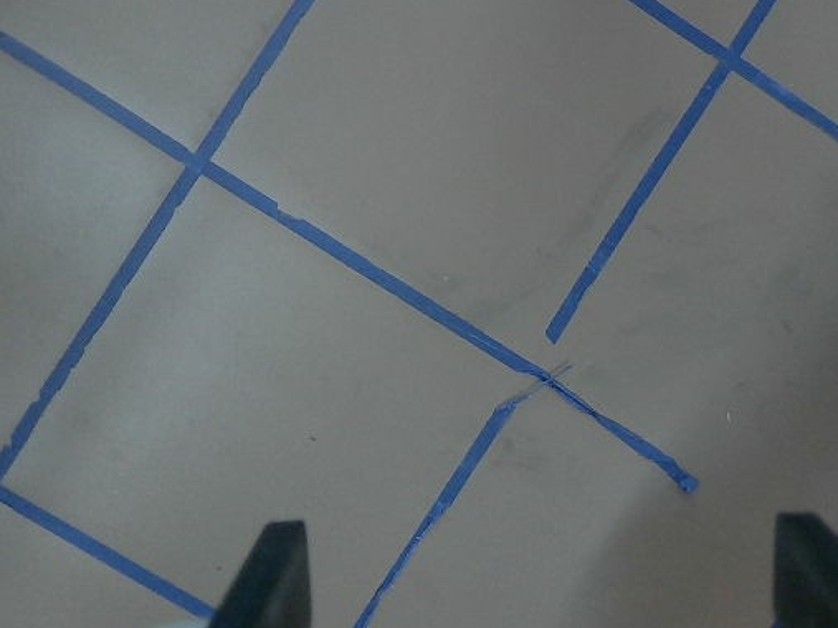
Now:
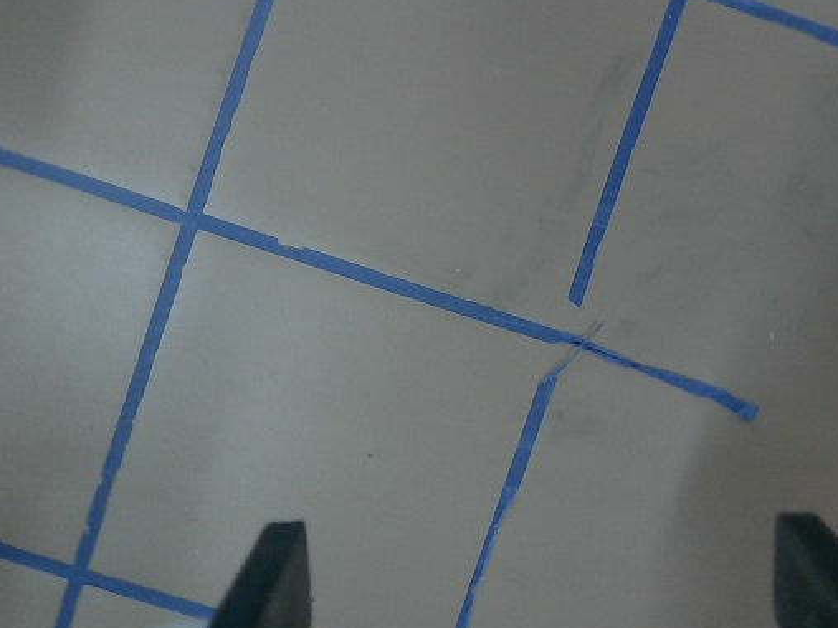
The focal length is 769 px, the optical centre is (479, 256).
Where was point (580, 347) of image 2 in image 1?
[545, 383]
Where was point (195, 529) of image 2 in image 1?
[120, 470]
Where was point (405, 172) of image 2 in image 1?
[418, 171]
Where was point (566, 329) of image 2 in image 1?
[535, 362]
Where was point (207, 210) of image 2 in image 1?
[215, 158]
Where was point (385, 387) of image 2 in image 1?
[345, 375]
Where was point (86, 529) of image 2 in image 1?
[9, 444]
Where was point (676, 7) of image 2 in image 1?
[716, 80]
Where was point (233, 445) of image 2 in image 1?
[180, 395]
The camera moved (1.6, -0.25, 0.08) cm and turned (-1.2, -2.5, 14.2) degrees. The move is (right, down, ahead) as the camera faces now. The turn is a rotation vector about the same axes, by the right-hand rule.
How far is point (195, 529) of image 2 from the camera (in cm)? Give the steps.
In image 1: (120, 470)
Lens distortion: small
Without the rotation = (120, 470) rotated by (1.2, 2.5, -14.2) degrees = (221, 525)
Disparity in x = 221 - 195 = 26 px
Pixels from centre = 221 - 479 = -258 px
Depth = (focal length * move right - pixels from centre * move ahead) / disparity = (769 * 1.6 - (-258) * 0.08) / 26 = (1230.4 - (-20.64)) / 26 = 1251.04 / 26 = 48.1 cm
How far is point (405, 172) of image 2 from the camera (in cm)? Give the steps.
In image 1: (418, 171)
Lens distortion: small
Without the rotation = (418, 171) rotated by (1.2, 2.5, -14.2) degrees = (430, 169)
Disparity in x = 430 - 405 = 25 px
Pixels from centre = 430 - 479 = -49 px
Depth = (focal length * move right - pixels from centre * move ahead) / disparity = (769 * 1.6 - (-49) * 0.08) / 25 = (1230.4 - (-3.92)) / 25 = 1234.32 / 25 = 49.4 cm
